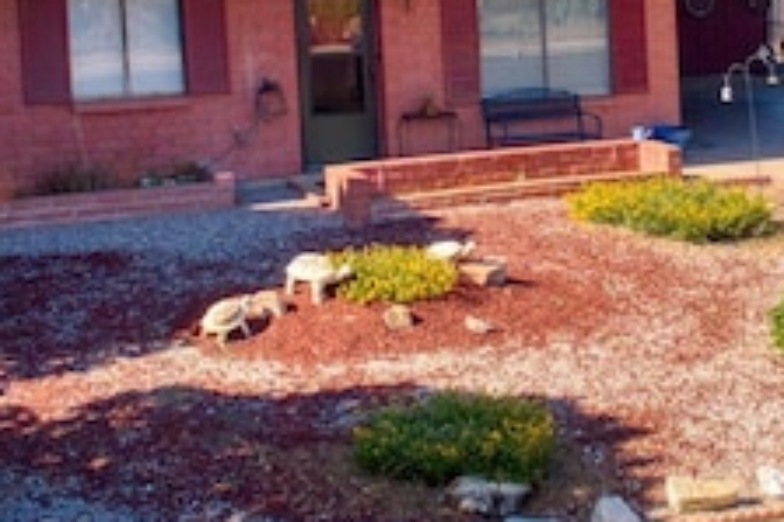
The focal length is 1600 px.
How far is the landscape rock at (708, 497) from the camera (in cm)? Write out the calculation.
Endpoints: (664, 495), (743, 495)
True size ≈ 36.5 cm
Size in pixels = 743 − 664 = 79 px
Distance = focal length × true size ÷ size in pixels = 1600 × 36.5 ÷ 79 = 739.2 cm
